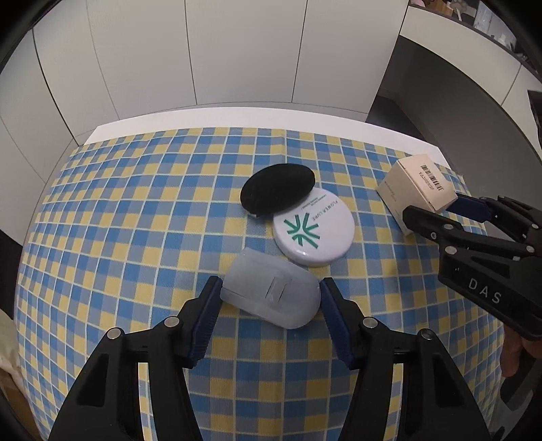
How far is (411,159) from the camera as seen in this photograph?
13.1 centimetres

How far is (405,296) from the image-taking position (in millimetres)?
125

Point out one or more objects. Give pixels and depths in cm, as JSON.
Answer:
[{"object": "frosted case", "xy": [271, 297], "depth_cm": 10.8}]

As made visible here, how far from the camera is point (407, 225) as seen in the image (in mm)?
134

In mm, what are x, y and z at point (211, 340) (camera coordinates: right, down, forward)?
(-34, 66, 107)

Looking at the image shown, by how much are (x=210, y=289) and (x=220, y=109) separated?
0.20 m

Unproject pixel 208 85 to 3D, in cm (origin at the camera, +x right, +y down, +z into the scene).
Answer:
(-27.9, -66.2, 76.3)

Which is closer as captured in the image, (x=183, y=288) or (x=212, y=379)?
(x=212, y=379)

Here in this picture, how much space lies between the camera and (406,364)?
2.18 inches

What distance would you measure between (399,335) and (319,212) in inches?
3.46

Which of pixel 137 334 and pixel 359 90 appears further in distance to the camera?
pixel 359 90

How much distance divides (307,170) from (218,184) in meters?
0.07

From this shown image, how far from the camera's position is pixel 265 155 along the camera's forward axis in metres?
0.17

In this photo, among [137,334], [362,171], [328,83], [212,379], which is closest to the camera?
[137,334]

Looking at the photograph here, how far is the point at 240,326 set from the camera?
0.11 metres

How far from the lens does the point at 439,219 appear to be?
0.336ft

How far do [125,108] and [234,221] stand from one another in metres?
1.14

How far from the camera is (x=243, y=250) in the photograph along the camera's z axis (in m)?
0.12
